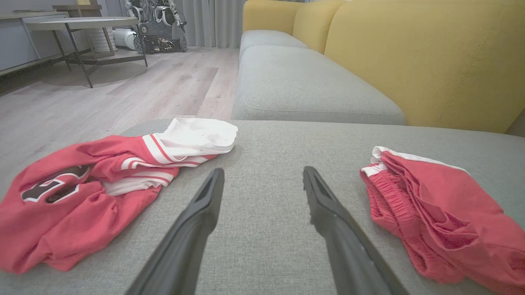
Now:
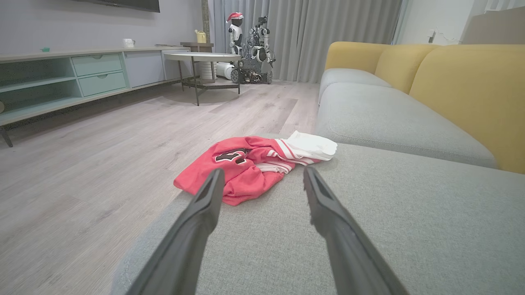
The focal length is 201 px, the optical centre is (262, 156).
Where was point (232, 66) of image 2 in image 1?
[133, 33]
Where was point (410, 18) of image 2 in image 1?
out of view
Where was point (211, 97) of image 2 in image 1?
[110, 74]
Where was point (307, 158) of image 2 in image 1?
[195, 157]
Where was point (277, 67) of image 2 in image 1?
[191, 31]
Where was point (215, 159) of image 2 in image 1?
[21, 198]
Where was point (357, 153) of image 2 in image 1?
[267, 132]
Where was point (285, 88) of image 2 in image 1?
[204, 55]
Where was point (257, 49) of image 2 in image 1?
[162, 10]
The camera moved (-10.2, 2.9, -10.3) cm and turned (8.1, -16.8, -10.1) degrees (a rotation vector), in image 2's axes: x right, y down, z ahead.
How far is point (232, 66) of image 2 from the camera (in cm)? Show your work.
Same point in image 1: (133, 33)
Lens distortion: small
Without the rotation = (133, 33) rotated by (-8.1, 16.8, 10.1) degrees = (227, 68)
Shift in x = 227 - 232 = -5 px, too small to triangulate
Depth by eye ~ 327.7 cm
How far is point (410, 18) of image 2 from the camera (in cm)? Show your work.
Same point in image 1: out of view, so can't triangulate
Depth by eye ~ 241.9 cm
